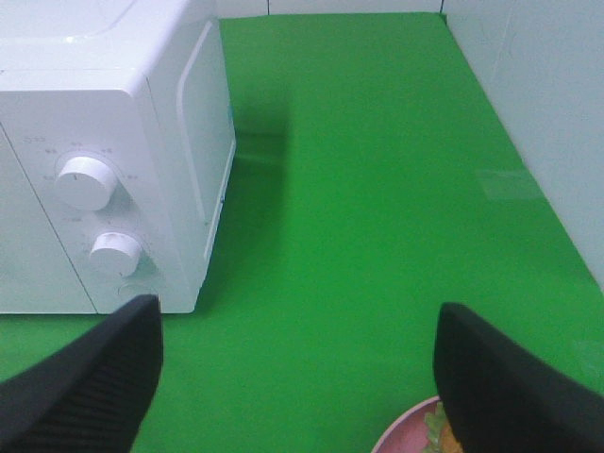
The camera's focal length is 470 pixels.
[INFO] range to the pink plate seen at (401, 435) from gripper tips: 27 centimeters
